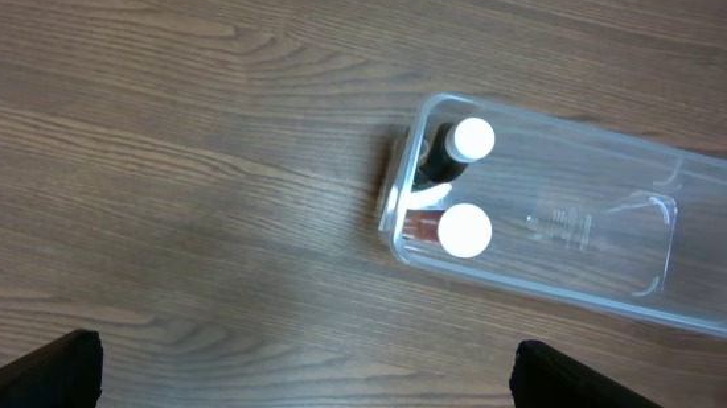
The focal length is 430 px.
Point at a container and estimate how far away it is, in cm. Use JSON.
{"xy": [602, 201], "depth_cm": 42.7}
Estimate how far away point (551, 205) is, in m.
0.423
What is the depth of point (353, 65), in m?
0.417
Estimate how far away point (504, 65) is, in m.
0.428
